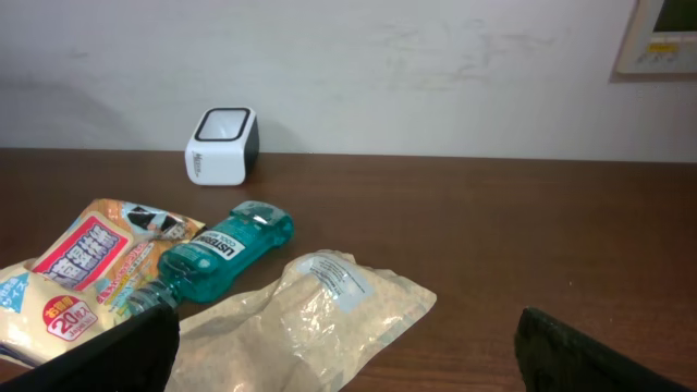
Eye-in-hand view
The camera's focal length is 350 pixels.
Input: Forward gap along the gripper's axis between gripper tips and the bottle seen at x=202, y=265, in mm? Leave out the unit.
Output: 194
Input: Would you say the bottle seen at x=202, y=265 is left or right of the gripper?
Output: left
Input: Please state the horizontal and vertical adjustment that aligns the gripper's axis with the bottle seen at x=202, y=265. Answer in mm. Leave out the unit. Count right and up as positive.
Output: (-133, -122)
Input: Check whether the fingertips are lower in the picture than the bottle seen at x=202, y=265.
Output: yes
